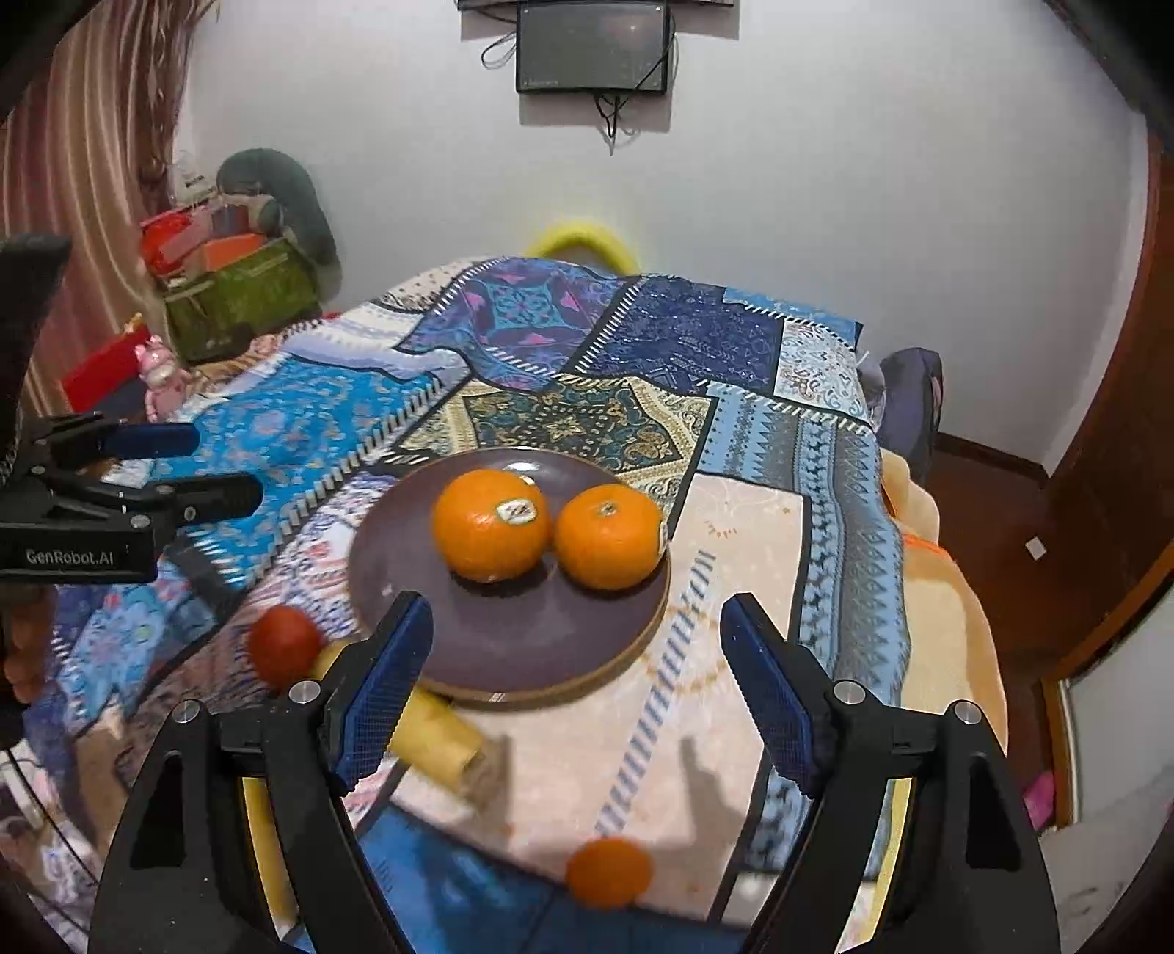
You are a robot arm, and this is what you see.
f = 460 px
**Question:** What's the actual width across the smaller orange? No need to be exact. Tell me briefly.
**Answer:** The smaller orange is roughly 6 cm across.

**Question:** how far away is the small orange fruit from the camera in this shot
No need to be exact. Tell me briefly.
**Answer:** The distance from the camera to the small orange fruit is 13 cm.

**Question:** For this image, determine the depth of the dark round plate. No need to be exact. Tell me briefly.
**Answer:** The dark round plate is at a depth of 26 cm.

